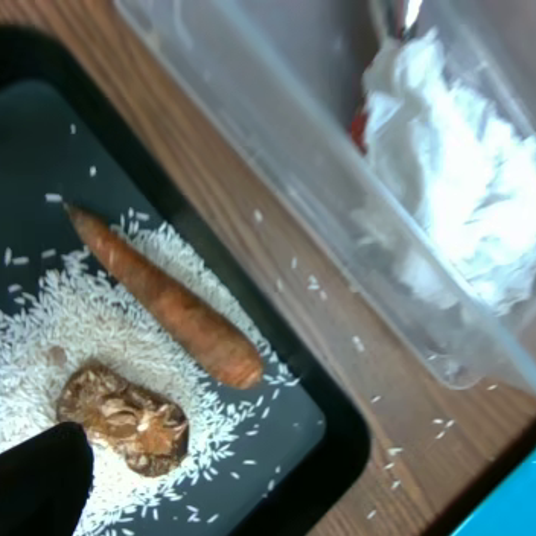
In a selfie-style mirrored version of this photo, is the black tray @ x=3, y=66 on the left side? Answer: no
Would you need to subtract from the black tray @ x=3, y=66's x-coordinate to reach the centre's x? Answer: no
